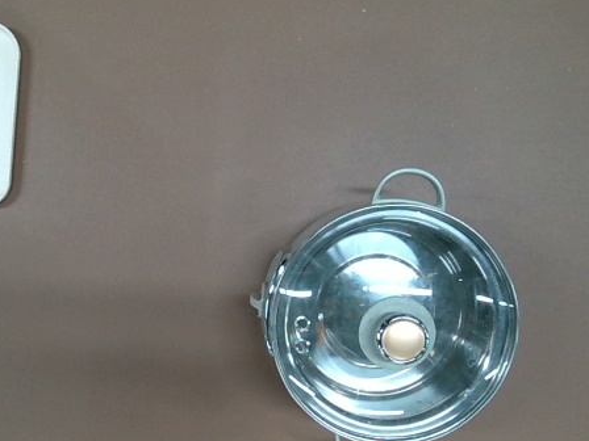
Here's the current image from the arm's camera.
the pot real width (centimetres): 23.9
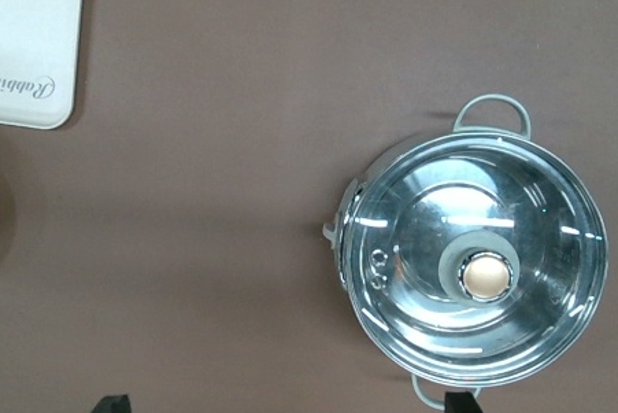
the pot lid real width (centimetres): 23.8
